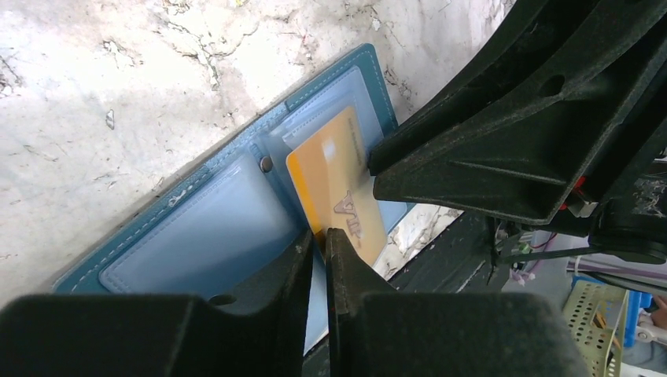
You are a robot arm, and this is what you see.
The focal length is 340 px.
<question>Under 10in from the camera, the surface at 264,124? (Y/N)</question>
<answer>Y</answer>
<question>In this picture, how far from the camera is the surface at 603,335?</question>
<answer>22.7in</answer>
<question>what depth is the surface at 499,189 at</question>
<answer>6.3in</answer>
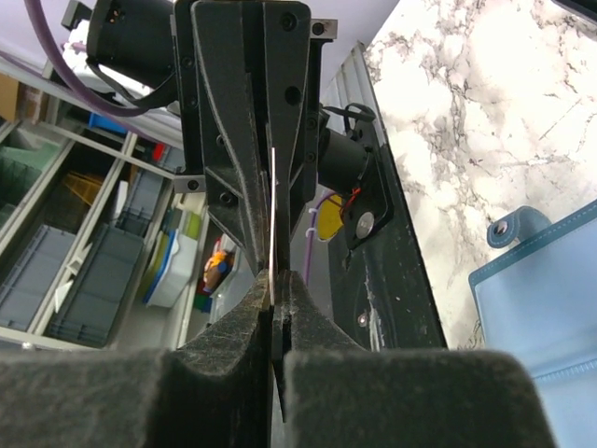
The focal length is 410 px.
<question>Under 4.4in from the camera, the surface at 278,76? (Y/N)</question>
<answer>N</answer>
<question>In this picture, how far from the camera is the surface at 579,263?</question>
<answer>8.2in</answer>
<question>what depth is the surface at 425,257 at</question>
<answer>13.1in</answer>
